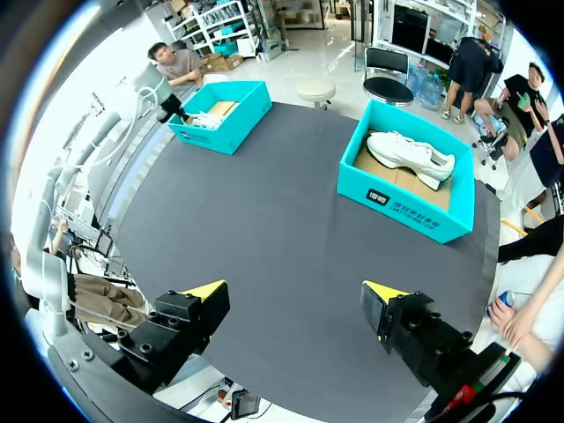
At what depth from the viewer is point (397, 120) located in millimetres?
473

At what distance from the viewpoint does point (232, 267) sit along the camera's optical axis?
0.49m

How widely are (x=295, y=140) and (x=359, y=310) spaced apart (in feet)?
1.85

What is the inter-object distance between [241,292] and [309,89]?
1.45 meters

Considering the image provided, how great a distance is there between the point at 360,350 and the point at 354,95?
7.404 ft

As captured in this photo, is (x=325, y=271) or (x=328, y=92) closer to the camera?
(x=325, y=271)

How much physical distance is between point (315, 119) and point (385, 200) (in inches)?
16.47

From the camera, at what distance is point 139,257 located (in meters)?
0.56

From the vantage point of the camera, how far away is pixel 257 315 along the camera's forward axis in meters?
0.44

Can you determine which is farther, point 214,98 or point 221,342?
point 214,98

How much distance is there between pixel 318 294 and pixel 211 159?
23.84 inches

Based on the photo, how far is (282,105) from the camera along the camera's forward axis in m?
0.69

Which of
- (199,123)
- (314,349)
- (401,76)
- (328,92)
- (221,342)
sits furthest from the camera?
(401,76)

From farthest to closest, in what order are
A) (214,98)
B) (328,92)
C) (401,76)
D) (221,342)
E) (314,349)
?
(401,76), (328,92), (214,98), (221,342), (314,349)

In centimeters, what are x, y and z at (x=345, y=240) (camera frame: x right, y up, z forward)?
(12.9, -6.1, 47.2)

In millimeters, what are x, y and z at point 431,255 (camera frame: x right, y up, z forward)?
(385, -109, 416)

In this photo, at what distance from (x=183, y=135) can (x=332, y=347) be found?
3.079 ft

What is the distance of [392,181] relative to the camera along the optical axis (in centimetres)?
49.9

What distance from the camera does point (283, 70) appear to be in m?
2.13

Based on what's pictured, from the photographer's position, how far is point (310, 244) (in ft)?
1.58

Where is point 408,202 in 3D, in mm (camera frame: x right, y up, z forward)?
(256, 33, 366)

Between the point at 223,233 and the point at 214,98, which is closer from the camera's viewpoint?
the point at 223,233

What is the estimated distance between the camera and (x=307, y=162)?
22.37 inches
